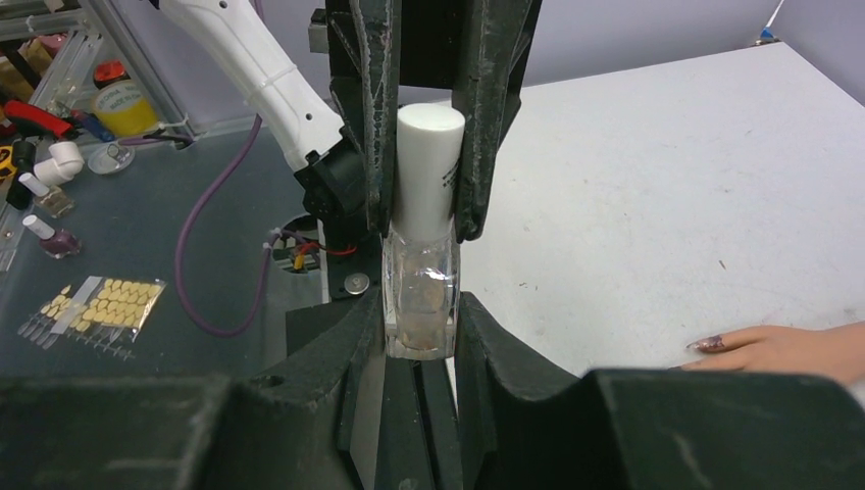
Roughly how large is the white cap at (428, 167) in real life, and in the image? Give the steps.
Real size: about 3.2 cm
Opposite edges: (426, 240), (431, 103)
Size in the image = sqrt((431 - 426)^2 + (240 - 103)^2) = 137 px
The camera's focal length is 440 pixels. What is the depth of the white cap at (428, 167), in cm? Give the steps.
Distance from the camera = focal length * real size / size in the image = 440 * 3.2 / 137 = 10.3 cm
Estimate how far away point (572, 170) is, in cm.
62.3
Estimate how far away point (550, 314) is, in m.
0.50
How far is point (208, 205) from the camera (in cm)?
62.7
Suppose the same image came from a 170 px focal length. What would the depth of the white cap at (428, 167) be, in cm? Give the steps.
Distance from the camera = focal length * real size / size in the image = 170 * 3.2 / 137 = 4.0 cm
